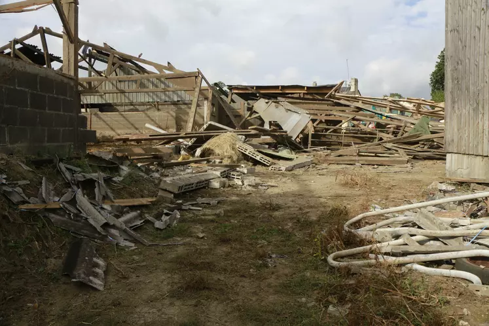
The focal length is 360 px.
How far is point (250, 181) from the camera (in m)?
8.750
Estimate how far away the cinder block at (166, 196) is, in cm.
642.6
